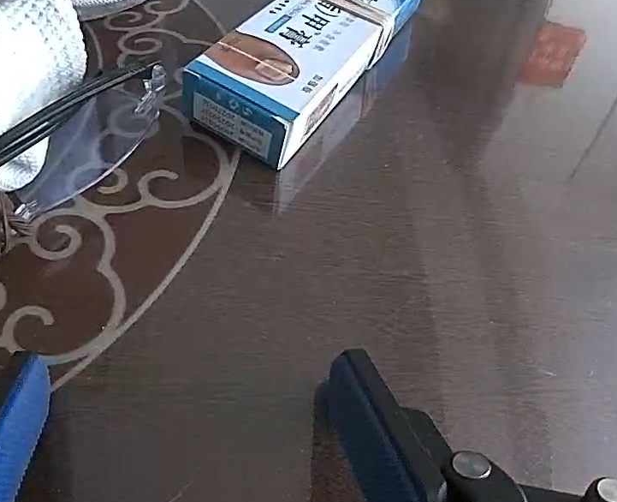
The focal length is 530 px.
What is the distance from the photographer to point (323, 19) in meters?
0.18

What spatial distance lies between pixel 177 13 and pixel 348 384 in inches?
7.34

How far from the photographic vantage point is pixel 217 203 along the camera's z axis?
0.16 m

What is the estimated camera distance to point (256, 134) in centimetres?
16.1

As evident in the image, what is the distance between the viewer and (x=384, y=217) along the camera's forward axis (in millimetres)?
164

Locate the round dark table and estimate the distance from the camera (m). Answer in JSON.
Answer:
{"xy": [473, 238], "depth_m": 0.166}

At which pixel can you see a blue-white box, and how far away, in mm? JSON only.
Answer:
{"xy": [302, 50], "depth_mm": 171}

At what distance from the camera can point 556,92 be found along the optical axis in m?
0.23

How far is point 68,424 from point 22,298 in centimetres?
3.9

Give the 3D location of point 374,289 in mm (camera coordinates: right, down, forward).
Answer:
(19, 11, 148)

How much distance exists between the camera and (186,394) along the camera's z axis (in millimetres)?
121

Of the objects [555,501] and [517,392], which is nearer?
[555,501]

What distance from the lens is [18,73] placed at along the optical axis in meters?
0.12

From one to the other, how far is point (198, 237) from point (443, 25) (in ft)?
0.60

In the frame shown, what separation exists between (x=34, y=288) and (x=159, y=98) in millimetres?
86

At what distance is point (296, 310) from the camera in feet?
0.46

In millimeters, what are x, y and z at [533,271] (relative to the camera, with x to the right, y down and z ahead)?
(75, 7, 163)

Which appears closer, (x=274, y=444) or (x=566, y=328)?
(x=274, y=444)

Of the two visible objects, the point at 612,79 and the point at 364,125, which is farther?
the point at 612,79
